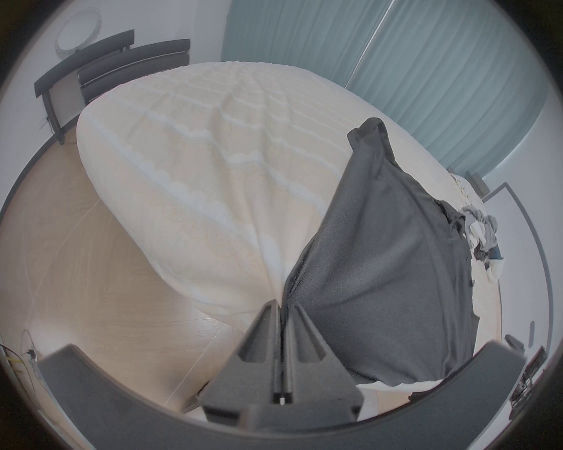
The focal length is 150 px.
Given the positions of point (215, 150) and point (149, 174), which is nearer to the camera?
point (149, 174)

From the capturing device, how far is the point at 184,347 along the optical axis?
33.7cm

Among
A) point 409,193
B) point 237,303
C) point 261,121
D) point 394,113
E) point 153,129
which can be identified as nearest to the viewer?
point 237,303

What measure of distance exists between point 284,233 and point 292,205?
0.033 m

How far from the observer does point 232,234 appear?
4.97 inches

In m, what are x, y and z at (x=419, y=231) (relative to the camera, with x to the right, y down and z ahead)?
(0.236, 0.011, 0.203)

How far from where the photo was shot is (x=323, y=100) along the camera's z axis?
1.295 feet

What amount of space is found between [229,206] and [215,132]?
4.74 inches

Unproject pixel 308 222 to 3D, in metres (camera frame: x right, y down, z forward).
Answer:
(0.027, -0.002, 0.150)

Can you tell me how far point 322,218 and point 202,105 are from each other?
0.271 m

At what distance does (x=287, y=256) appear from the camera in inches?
5.07

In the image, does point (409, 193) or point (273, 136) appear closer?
point (273, 136)

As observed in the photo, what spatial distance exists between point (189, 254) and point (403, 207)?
31.4 cm

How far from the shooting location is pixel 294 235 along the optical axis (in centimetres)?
14.0

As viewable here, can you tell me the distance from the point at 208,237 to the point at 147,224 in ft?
0.215

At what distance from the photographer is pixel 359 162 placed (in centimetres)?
21.2

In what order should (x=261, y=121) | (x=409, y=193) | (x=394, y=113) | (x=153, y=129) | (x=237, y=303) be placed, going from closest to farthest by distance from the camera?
(x=237, y=303) → (x=153, y=129) → (x=261, y=121) → (x=409, y=193) → (x=394, y=113)

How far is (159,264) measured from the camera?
12.3 centimetres

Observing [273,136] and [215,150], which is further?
[273,136]

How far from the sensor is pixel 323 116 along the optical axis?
0.311m

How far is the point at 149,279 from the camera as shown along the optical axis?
38.7 centimetres

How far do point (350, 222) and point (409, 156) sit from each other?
545 millimetres

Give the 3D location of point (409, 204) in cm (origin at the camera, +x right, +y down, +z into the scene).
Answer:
(24.2, -3.9, 23.3)
